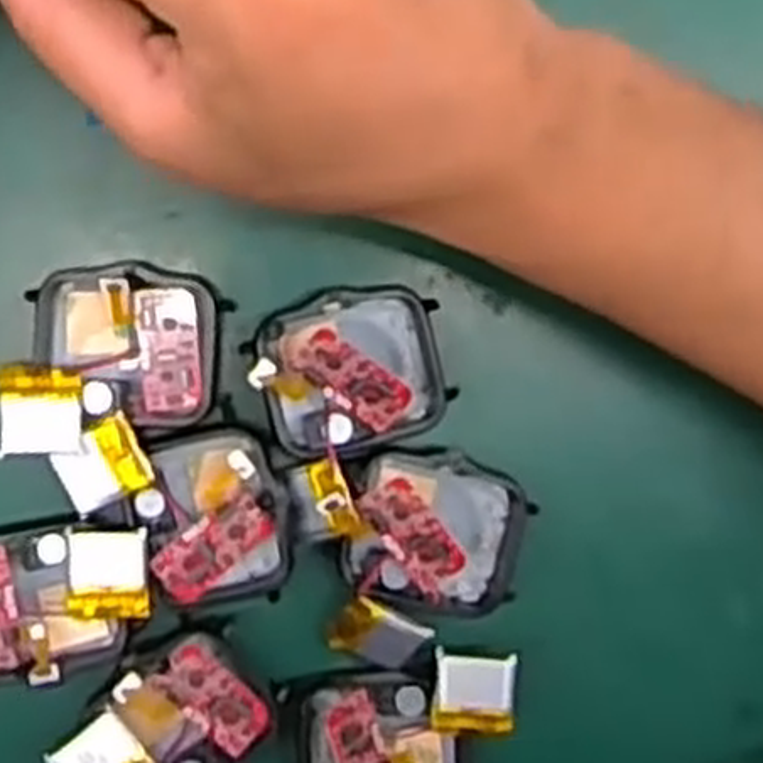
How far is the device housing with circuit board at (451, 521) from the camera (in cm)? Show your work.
Opposite edges: (356, 506), (538, 506)
True size: about 4.5 cm
Size in pixels = 538 - 356 = 182 px
Focal length: about 1330 px
Depth = focal length * true size / size in pixels = 1330 * 4.5 / 182 = 32.9 cm
